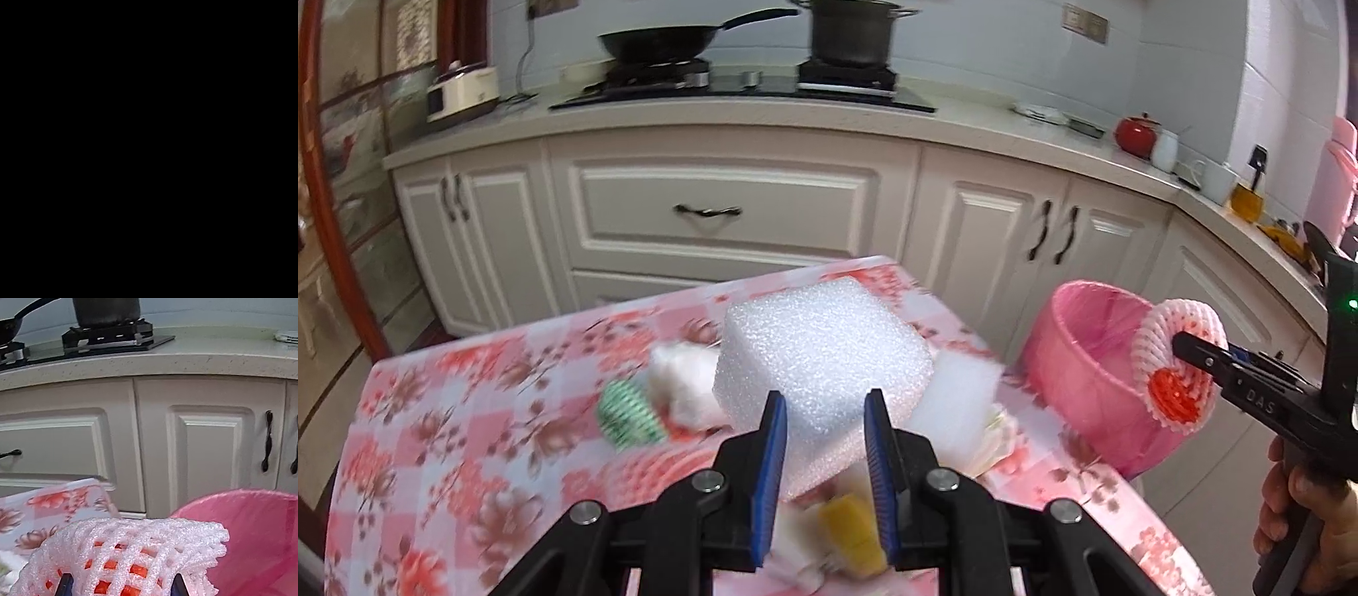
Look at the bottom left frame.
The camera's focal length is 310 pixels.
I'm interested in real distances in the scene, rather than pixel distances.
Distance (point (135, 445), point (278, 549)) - 39.1 centimetres
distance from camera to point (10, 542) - 39.7 centimetres
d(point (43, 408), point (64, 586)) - 62.9 centimetres
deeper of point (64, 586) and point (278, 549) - point (278, 549)
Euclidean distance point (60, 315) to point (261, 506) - 112.1 centimetres
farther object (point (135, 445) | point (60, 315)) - point (60, 315)
